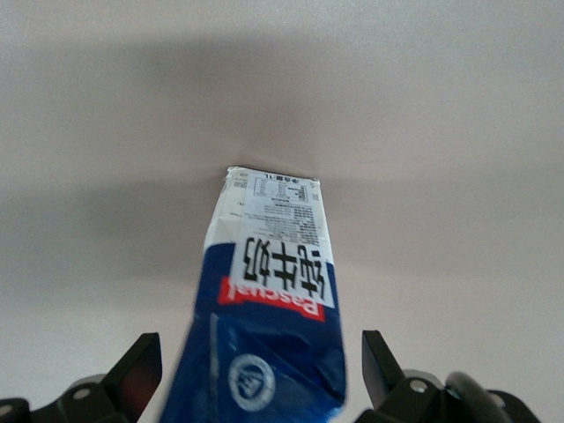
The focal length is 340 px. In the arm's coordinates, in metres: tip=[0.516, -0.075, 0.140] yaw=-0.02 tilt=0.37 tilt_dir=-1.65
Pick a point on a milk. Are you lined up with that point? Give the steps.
Milk: pixel (269, 300)
Going straight down, the gripper lands at: (273, 204)
Gap right in the image ≈ 0.005 m
Gap up in the image ≈ 0.024 m, ignoring height (the point only appears below the landing spot because of the viewpoint)
Image right, in the arm's axes = (cos(yaw), sin(yaw)) = (cos(-0.02), sin(-0.02)) = (1.000, -0.020)
Image up, in the arm's axes = (-sin(yaw), cos(yaw)) = (0.020, 1.000)
Move = gap right * image right + gap up * image up = 0.005 * (1.000, -0.020) + 0.024 * (0.020, 1.000) = (0.005, 0.024) m
New position = tip + move = (0.516, -0.075) + (0.005, 0.024) = (0.521, -0.051) m
Distance to move = sqrt(0.005^2 + 0.024^2) = 0.025 m
Lined up (within 0.02 m)? 0.025 >= 0.02, so no
